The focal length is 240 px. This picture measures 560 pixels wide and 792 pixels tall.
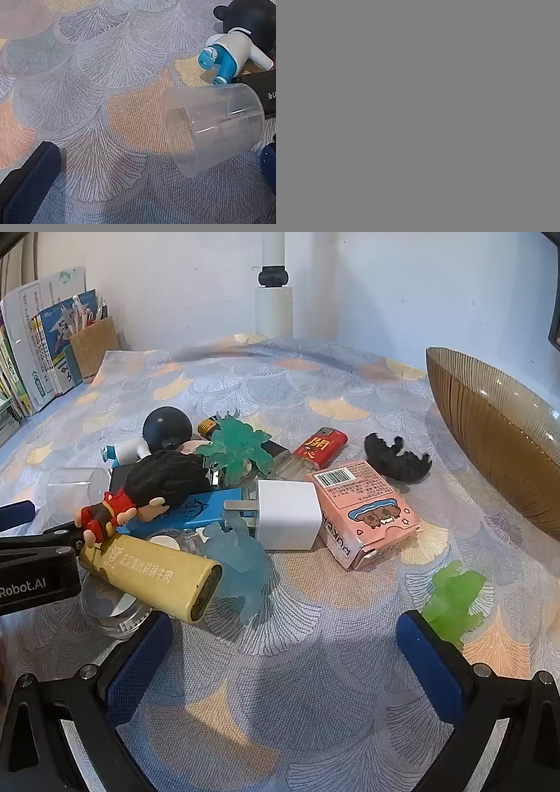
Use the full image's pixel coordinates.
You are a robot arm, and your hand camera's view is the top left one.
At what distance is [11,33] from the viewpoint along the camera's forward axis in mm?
168

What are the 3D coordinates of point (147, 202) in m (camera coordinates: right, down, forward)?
(0.004, 0.043, 0.106)

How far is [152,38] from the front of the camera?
15.3 centimetres

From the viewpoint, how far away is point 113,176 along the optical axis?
113mm

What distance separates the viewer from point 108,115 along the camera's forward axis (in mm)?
128

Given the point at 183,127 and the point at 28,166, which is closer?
the point at 28,166

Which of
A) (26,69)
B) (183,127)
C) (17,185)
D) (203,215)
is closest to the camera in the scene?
(17,185)

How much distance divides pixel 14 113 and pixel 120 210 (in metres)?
0.08

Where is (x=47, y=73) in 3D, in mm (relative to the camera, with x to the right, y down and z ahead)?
(-59, -23, 145)

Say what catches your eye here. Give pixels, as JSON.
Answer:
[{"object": "clear plastic cup", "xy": [209, 127]}]

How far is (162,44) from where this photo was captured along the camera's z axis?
0.15 meters

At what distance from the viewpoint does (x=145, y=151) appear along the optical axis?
4.63 inches

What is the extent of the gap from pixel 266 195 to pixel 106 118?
0.09 m

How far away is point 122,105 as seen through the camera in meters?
0.13

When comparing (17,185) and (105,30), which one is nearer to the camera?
(17,185)

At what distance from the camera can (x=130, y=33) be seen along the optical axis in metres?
0.16

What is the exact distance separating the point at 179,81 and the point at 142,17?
6.2 centimetres

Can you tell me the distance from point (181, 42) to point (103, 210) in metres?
0.11
